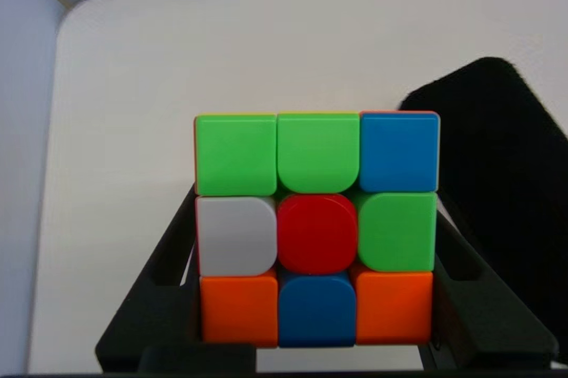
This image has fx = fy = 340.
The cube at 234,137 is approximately 1.9 cm in width.
